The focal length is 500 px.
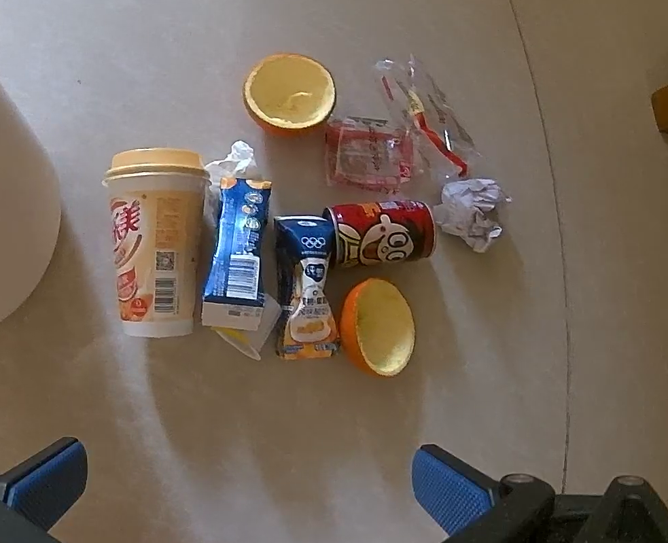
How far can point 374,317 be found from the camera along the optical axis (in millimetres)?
412

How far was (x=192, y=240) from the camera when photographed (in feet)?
1.191

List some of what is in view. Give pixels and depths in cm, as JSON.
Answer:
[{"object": "lidded paper drink cup", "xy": [153, 244], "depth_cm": 34.2}]

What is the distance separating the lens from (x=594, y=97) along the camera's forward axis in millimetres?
522

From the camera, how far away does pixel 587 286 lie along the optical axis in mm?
488

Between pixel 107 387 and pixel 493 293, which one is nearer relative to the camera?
pixel 107 387

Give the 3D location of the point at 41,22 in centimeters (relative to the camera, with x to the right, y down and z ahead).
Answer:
(-28.4, -26.8, 39.8)

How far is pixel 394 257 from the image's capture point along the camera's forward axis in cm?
40.9

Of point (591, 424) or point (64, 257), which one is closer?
point (64, 257)

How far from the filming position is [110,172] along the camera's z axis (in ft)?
1.116

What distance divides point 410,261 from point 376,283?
0.040 metres

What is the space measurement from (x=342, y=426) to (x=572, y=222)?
0.323 meters

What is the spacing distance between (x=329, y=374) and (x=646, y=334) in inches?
15.33

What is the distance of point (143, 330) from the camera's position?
345 millimetres

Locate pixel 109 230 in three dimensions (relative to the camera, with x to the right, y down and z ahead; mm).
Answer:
(-190, -39, 393)

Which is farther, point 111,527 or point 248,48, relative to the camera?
point 248,48

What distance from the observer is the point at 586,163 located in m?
0.506

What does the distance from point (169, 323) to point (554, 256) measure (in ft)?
1.242
